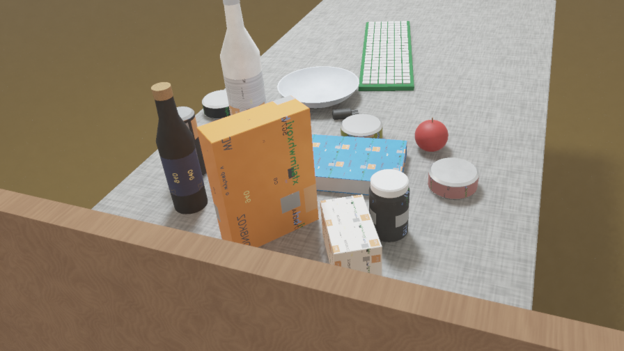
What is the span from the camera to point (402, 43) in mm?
1439

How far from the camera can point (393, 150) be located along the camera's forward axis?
0.989m

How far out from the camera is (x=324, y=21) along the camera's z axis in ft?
5.477

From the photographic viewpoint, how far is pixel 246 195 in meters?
0.783

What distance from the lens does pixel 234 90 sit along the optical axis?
3.373ft

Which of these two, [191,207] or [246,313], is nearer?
[246,313]

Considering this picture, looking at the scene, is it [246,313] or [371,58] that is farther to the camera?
[371,58]

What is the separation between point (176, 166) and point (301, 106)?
244mm

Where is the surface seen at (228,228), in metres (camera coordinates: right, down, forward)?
(-0.127, 0.081, 0.805)

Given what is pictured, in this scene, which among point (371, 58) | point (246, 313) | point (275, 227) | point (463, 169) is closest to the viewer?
point (246, 313)

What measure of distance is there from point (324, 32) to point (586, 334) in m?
1.440

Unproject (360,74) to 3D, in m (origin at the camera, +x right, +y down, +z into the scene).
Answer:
(0.119, -0.247, 1.306)

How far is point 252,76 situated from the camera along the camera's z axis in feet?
3.329

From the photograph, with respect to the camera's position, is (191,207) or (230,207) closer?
(230,207)

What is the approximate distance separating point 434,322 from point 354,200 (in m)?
0.547

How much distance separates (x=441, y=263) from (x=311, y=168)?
24.3 centimetres

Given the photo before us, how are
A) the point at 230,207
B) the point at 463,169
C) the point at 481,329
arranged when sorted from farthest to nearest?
1. the point at 463,169
2. the point at 230,207
3. the point at 481,329

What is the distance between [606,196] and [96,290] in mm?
2006

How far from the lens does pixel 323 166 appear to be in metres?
0.961

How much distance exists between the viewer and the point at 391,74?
1286mm

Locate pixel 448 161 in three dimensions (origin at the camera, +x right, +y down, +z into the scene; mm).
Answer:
(241, -25, 942)

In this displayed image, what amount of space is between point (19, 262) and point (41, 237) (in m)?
0.053

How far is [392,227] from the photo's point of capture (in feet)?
2.654
